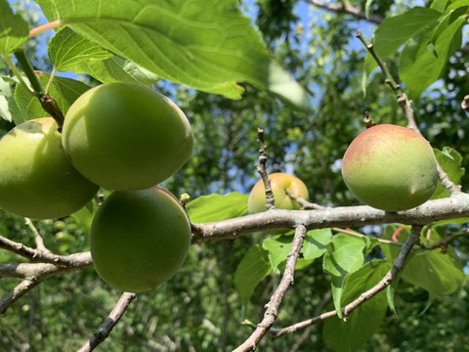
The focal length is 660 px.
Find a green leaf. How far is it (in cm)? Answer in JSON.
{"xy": [429, 60], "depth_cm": 39.3}
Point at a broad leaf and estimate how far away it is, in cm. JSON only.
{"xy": [343, 263], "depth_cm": 33.8}
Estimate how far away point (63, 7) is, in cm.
21.1
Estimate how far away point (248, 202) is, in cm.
39.6
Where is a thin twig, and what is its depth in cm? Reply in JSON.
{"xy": [369, 291], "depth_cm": 30.4}
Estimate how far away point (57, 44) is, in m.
0.242
